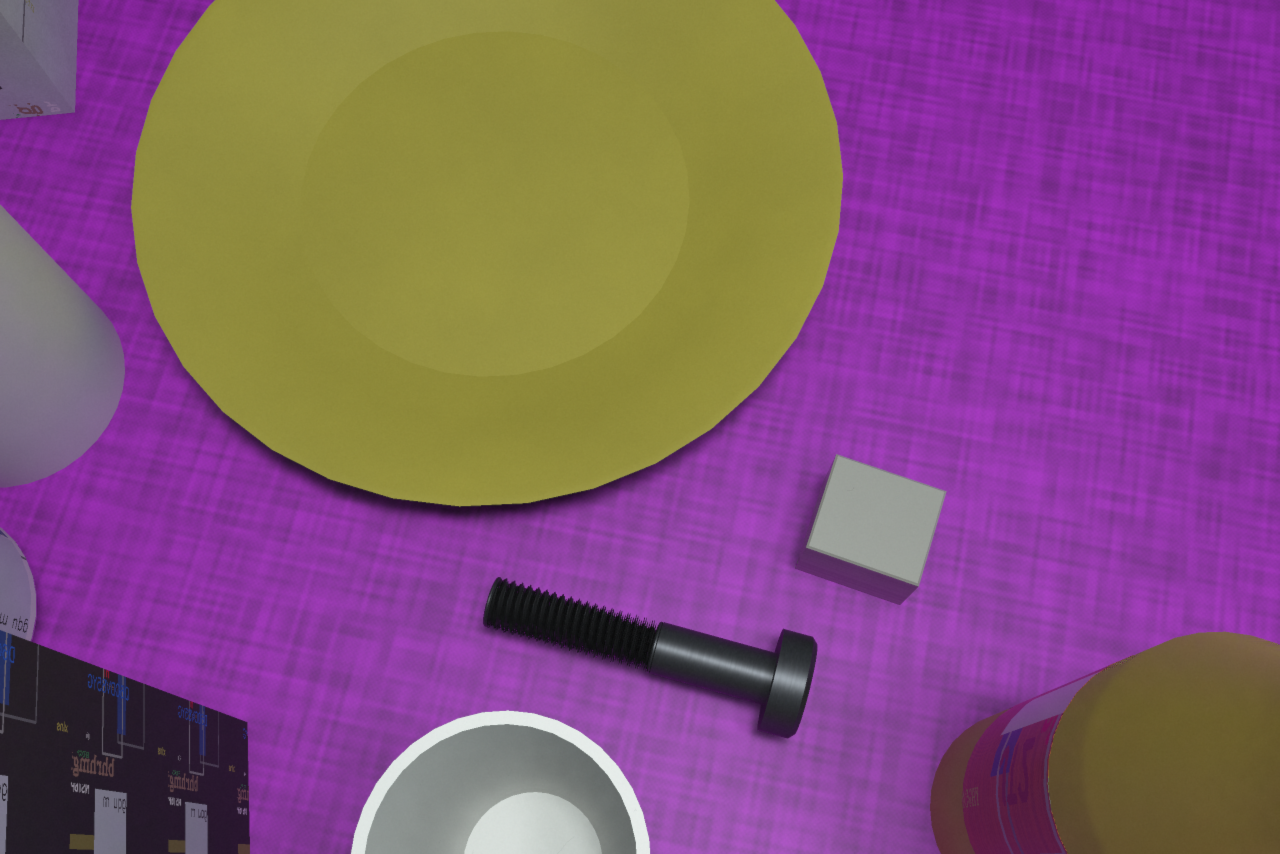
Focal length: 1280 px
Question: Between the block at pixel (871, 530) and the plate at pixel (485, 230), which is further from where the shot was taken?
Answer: The plate

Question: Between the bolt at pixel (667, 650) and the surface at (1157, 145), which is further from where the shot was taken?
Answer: The surface at (1157, 145)

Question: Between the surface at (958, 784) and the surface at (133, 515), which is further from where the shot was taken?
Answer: The surface at (133, 515)

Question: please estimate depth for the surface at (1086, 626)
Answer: About 16 inches

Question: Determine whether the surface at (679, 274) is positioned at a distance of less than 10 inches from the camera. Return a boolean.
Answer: False

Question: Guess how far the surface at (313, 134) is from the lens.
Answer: About 18 inches

